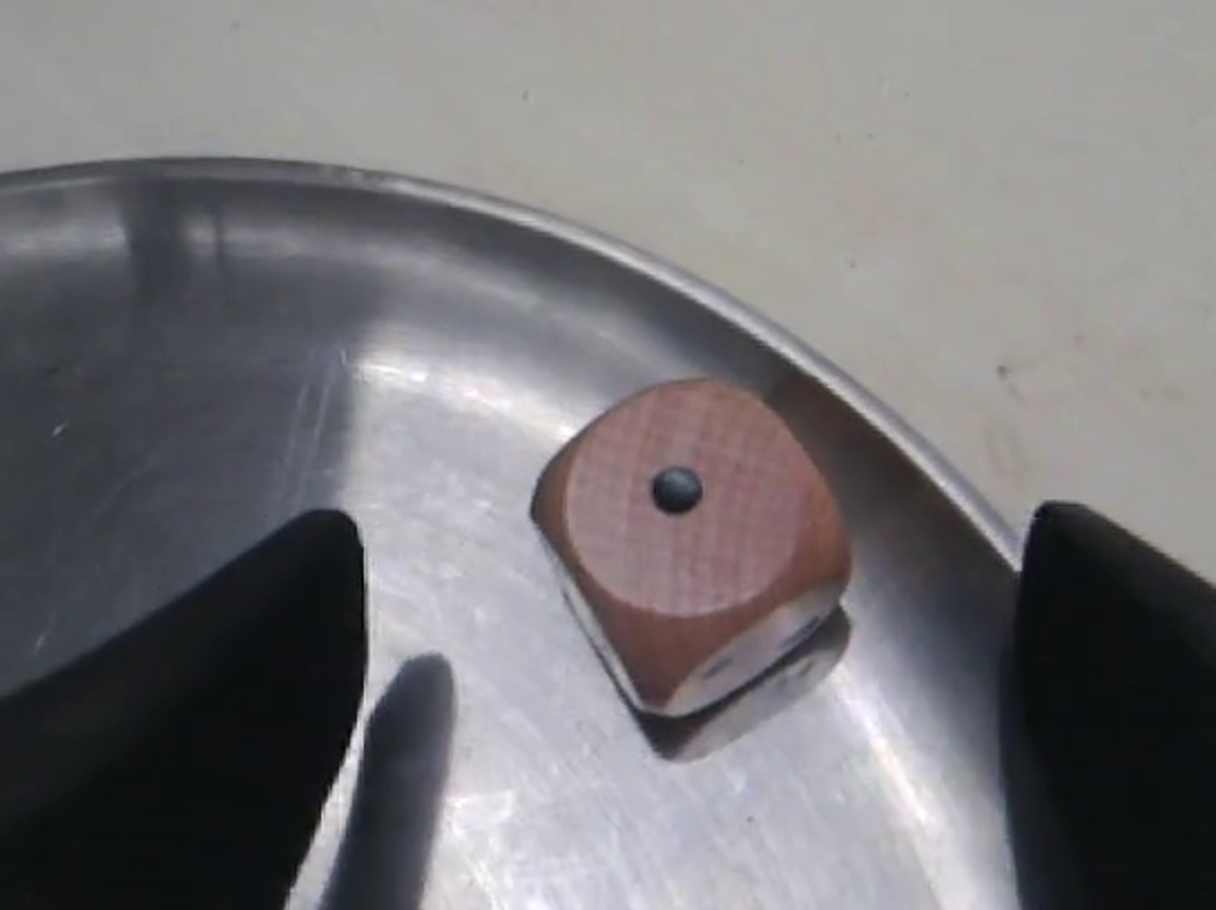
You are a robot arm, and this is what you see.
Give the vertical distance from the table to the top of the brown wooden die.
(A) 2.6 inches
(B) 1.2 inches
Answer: B
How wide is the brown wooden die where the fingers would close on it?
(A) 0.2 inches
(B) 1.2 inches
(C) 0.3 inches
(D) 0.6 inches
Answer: B
